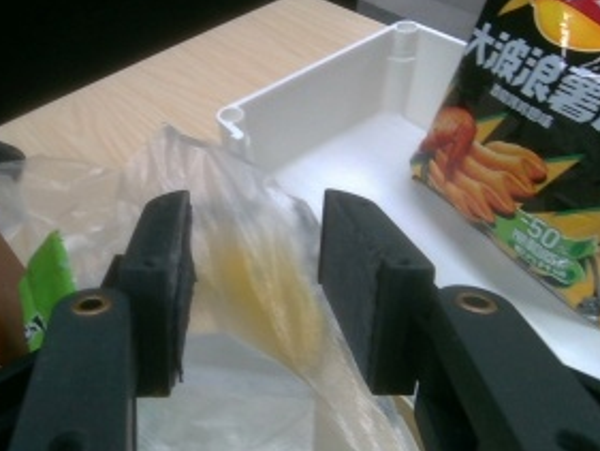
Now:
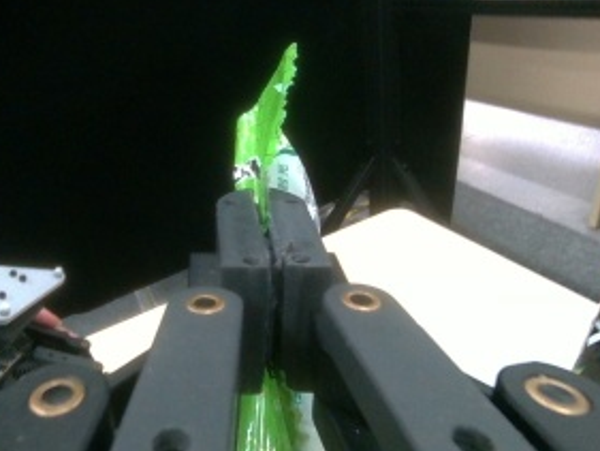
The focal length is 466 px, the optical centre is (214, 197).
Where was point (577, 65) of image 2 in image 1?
out of view
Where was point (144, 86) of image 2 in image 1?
out of view
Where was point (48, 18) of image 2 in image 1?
out of view
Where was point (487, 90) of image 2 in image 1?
out of view
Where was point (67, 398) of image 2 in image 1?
on the gripper
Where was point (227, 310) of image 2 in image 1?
on the gripper
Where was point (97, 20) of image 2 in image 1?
out of view
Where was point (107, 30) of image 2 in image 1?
out of view
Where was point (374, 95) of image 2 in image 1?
out of view
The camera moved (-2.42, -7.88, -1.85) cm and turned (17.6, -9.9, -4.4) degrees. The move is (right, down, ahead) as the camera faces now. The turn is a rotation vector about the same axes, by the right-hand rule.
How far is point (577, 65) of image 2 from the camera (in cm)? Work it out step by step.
Same point in image 1: out of view, so can't triangulate
Estimated depth: about 140.4 cm
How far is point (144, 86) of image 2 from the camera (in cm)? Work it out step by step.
Same point in image 1: out of view, so can't triangulate
Estimated depth: about 119.4 cm
